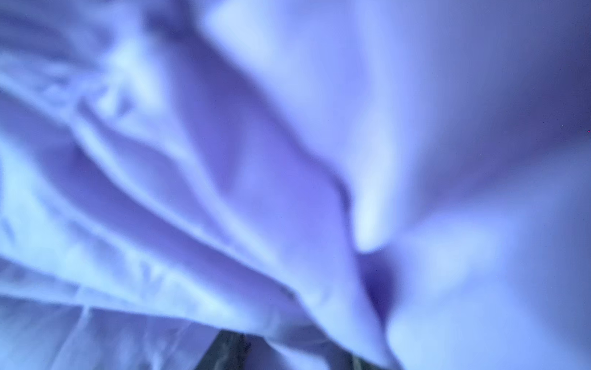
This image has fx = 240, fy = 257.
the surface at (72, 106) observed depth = 2.0 in
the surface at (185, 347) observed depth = 2.9 in
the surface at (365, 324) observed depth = 2.6 in
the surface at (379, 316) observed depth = 2.8 in
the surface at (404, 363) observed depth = 2.4 in
